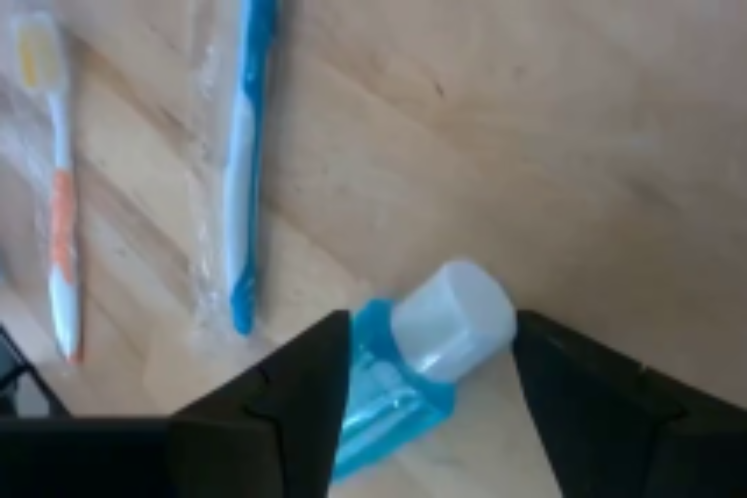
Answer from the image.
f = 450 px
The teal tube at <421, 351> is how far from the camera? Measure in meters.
0.105 m
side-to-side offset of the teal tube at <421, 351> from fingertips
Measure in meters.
left: 0.003 m
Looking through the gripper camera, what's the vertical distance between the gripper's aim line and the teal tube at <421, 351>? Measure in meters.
down: 0.003 m
